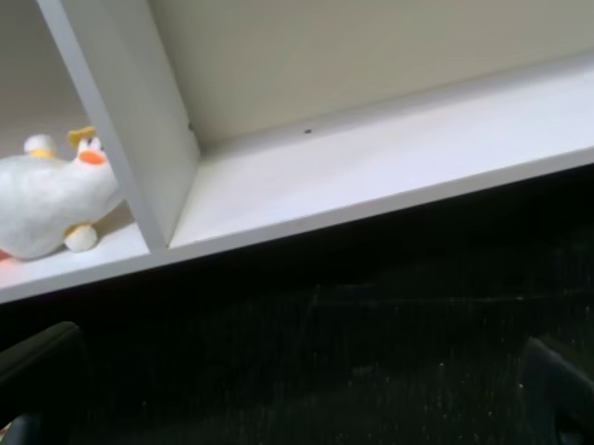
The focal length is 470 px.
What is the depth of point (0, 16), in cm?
39.6
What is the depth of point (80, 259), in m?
0.333
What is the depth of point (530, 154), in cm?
31.9
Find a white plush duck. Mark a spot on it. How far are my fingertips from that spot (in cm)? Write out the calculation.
Where the fingertips would meet: pixel (310, 336), depth ≈ 9.9 cm
White plush duck: pixel (44, 196), depth ≈ 32.2 cm
Forward = object depth − fingertip depth = 32.2 − 9.9 = 22.3 cm
Right of the fingertips ≈ -18.4 cm
Down from the fingertips ≈ -2.8 cm
Distance = √(forward² + right² + down²) = √(22.3² + (-18.4)² + (-2.8)²) = 29.0 cm
